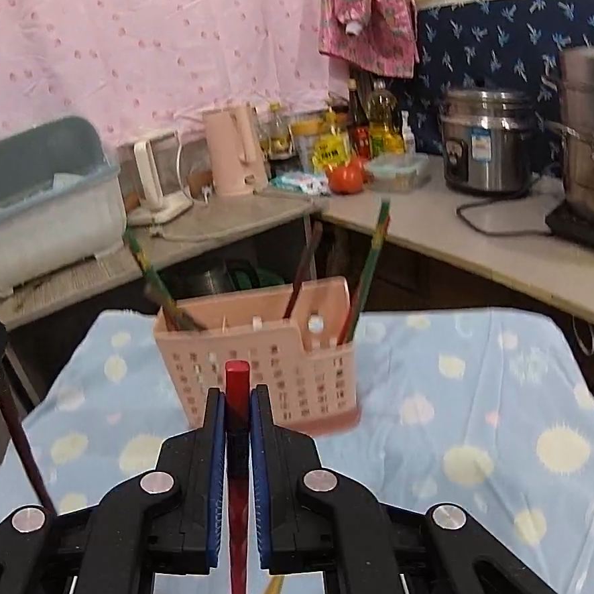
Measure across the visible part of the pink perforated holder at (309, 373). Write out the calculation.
Physical span ≈ 17.9 cm
Edges: (171, 379), (354, 352)
Span in the image = √((354 - 171)² + (379 - 352)²) = 185 px
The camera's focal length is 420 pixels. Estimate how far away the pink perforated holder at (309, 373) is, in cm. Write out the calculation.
Depth = focal length × physical span / span in the image = 420 × 17.9 / 185 = 40.6 cm
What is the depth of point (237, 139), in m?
1.004
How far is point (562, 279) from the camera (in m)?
0.512
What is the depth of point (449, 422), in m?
0.381
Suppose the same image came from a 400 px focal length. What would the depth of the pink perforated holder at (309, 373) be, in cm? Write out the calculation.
Depth = focal length × physical span / span in the image = 400 × 17.9 / 185 = 38.7 cm
